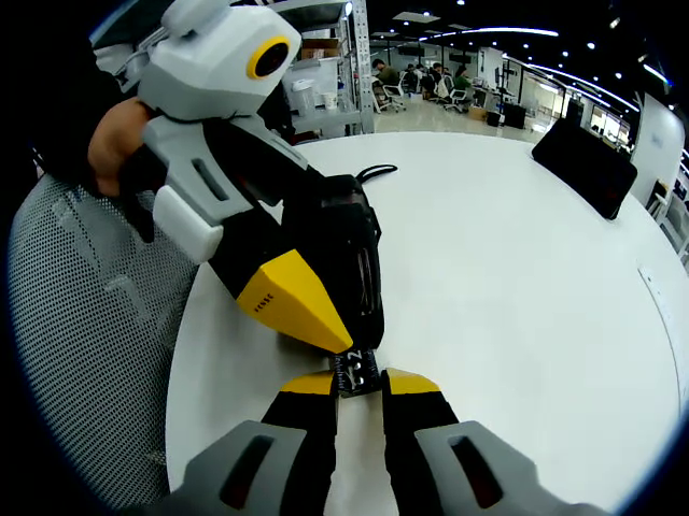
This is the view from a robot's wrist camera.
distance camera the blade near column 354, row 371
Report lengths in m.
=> 0.110 m
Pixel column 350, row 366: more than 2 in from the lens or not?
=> yes
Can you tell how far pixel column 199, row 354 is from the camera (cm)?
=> 13.4 cm
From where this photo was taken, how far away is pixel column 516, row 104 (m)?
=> 2.738 m
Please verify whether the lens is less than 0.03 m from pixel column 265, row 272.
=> no
